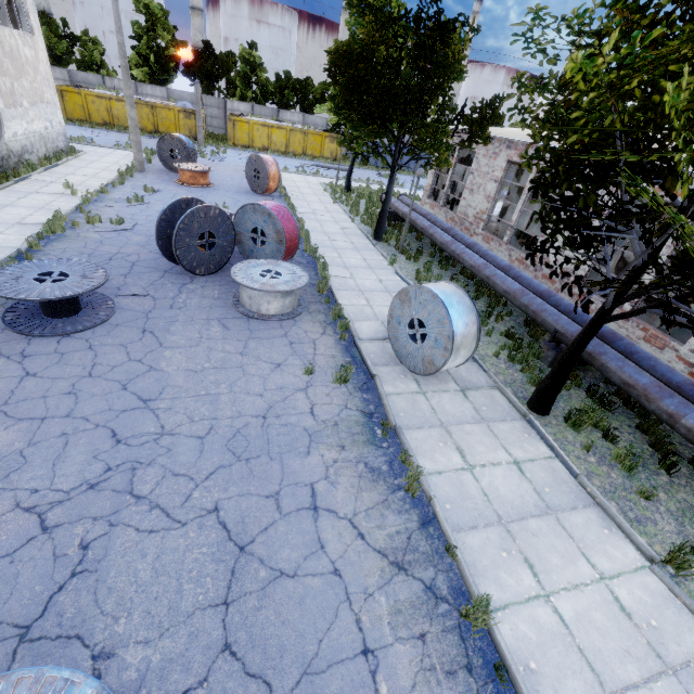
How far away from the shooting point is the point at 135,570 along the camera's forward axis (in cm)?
412

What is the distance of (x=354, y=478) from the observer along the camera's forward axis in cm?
565

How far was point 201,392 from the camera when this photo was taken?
6.67 m

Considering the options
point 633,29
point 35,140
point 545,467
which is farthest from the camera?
point 35,140

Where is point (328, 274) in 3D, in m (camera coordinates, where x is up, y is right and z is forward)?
(2.45, -0.65, 11.81)

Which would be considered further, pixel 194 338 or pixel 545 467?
pixel 194 338

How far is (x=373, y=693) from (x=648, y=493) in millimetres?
6071

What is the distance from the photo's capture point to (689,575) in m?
5.00

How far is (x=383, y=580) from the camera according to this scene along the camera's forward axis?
4.48m

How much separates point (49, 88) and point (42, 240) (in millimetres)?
15024

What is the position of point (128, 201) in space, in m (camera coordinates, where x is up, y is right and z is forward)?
(6.34, -9.50, 15.09)

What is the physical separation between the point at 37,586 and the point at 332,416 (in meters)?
4.44

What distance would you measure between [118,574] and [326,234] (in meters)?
14.5

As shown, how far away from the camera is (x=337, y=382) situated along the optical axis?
24.6 feet

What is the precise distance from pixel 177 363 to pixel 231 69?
157ft

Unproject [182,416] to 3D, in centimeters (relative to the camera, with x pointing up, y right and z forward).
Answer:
(-123, -289, 611)

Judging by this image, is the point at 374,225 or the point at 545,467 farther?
the point at 374,225

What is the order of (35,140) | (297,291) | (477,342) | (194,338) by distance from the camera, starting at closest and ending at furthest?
(477,342) < (194,338) < (297,291) < (35,140)

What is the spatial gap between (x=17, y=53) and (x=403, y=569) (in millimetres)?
25995

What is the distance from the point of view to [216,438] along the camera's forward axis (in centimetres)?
585

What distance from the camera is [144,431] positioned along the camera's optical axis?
574cm

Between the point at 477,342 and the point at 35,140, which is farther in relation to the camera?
the point at 35,140

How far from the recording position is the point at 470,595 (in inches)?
177
